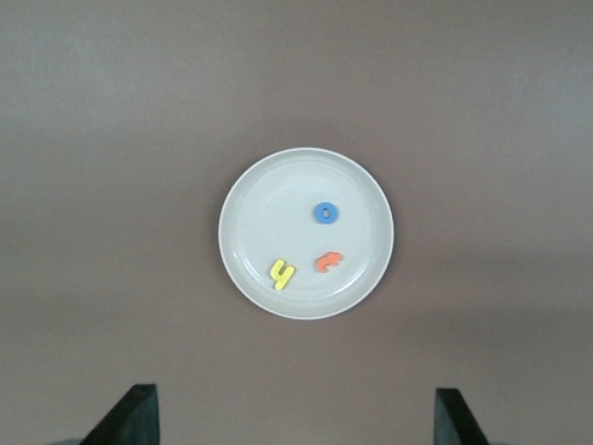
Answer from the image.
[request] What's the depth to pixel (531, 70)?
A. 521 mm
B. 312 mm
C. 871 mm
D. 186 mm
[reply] A.
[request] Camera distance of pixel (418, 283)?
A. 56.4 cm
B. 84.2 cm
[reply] A.
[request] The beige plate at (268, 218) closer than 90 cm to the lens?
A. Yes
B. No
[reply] A.
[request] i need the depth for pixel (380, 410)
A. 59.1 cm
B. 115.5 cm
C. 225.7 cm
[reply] A.
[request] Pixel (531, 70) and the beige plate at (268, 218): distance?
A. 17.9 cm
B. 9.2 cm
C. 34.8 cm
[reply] C.
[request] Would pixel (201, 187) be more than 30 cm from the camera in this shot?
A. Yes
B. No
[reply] A.
